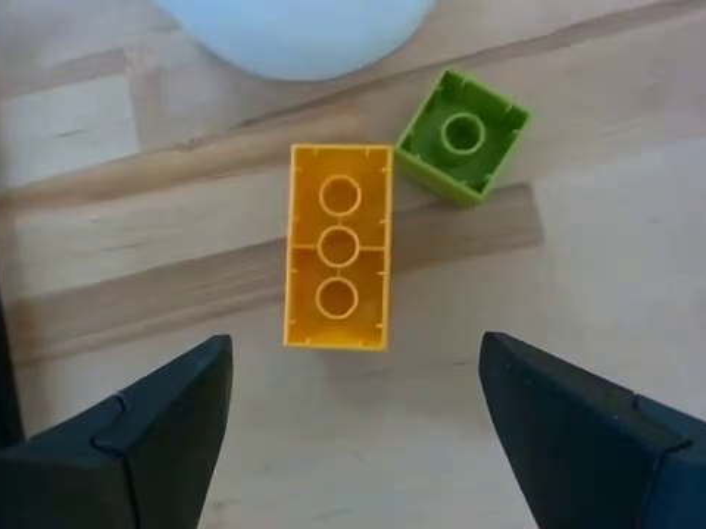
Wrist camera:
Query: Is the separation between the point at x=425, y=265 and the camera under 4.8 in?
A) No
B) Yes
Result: A) No
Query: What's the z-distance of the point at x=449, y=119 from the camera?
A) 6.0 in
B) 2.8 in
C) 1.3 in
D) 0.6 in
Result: A) 6.0 in
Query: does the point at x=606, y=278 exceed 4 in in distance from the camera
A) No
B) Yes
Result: B) Yes
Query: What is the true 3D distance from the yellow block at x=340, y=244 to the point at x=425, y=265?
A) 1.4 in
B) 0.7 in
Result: A) 1.4 in
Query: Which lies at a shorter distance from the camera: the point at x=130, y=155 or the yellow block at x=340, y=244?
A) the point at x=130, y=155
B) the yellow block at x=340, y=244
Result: B) the yellow block at x=340, y=244
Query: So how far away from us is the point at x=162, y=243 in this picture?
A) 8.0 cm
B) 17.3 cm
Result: B) 17.3 cm
